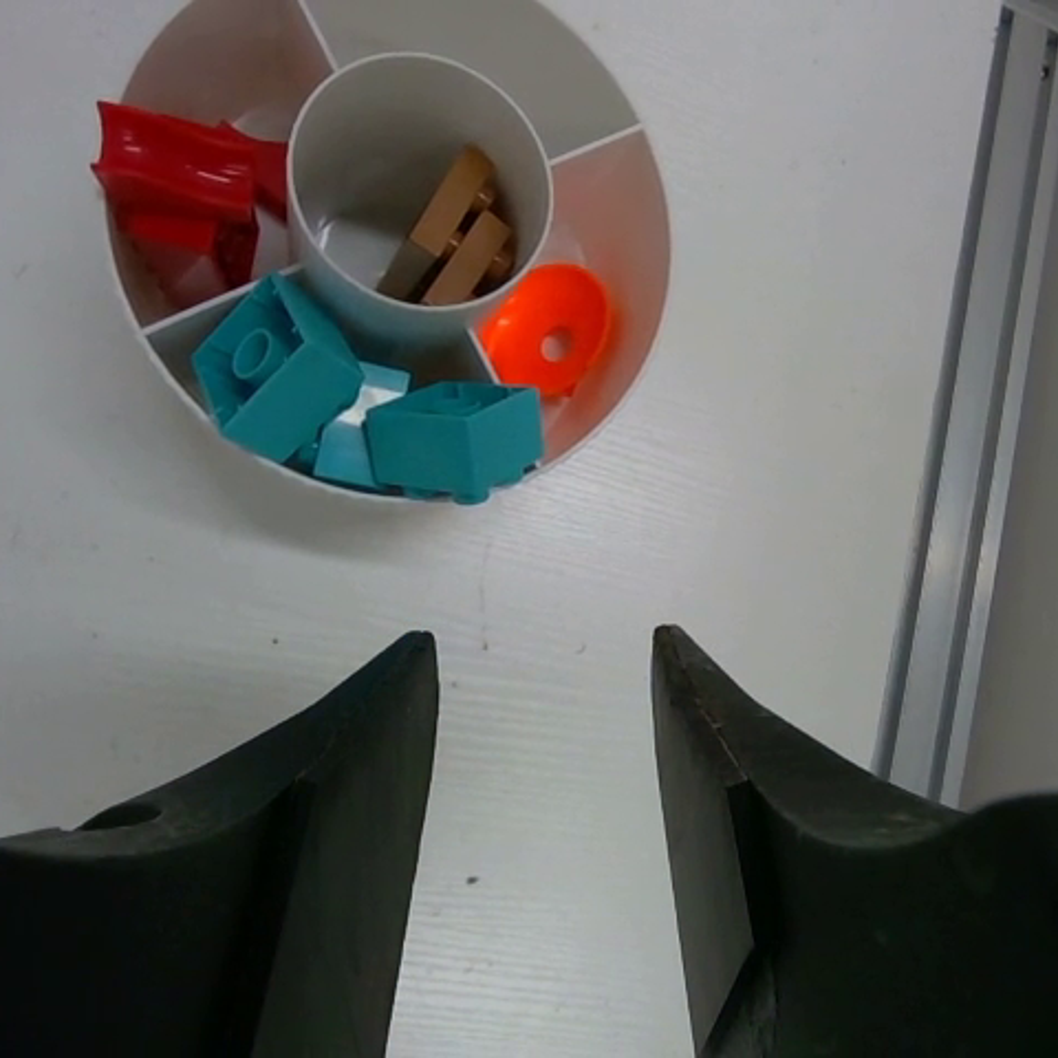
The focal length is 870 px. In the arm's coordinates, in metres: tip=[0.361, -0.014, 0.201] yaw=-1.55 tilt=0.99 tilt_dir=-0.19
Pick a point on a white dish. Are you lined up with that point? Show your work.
White dish: pixel (616, 133)
Where the gripper would land, going straight down: (415, 627)
Gap right in the picture: about 0.047 m
Gap up in the picture: about 0.145 m
Picture right, in the arm's axes = (cos(yaw), sin(yaw)) = (cos(-1.55), sin(-1.55)) = (0.021, -1.000)
Picture up, in the arm's axes = (-sin(yaw), cos(yaw)) = (1.000, 0.021)
Move = gap right * picture right + gap up * picture up = 0.047 * (0.021, -1.000) + 0.145 * (1.000, 0.021) = (0.146, -0.044) m
New position = tip + move = (0.361, -0.014) + (0.146, -0.044) = (0.507, -0.058) m
Length of the move = sqrt(0.146^2 + (-0.044)^2) = 0.152 m
Lined up (within 0.02 m)? 0.152 >= 0.02, so no
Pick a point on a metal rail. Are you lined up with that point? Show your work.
Metal rail: pixel (979, 441)
Where the gripper would land, going straight down: (415, 627)
Gap right in the picture: about 0.271 m
Gap up in the picture: about 0.082 m
Picture right, in the arm's axes = (cos(yaw), sin(yaw)) = (cos(-1.55), sin(-1.55)) = (0.021, -1.000)
Picture up, in the arm's axes = (-sin(yaw), cos(yaw)) = (1.000, 0.021)
Move = gap right * picture right + gap up * picture up = 0.271 * (0.021, -1.000) + 0.082 * (1.000, 0.021) = (0.088, -0.269) m
New position = tip + move = (0.361, -0.014) + (0.088, -0.269) = (0.449, -0.283) m
Length of the move = sqrt(0.088^2 + (-0.269)^2) = 0.283 m
Lined up (within 0.02 m)? 0.283 >= 0.02, so no
